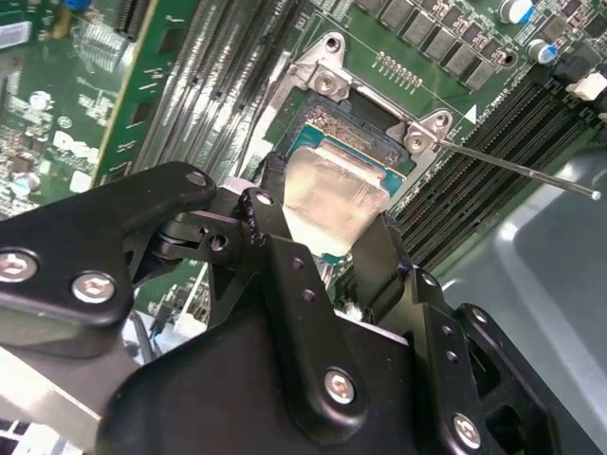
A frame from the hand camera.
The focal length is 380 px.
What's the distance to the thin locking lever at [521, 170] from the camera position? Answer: Approximately 4.7in.
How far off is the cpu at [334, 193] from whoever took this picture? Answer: Somewhere near 5.7in.
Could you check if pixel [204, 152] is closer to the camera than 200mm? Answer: yes
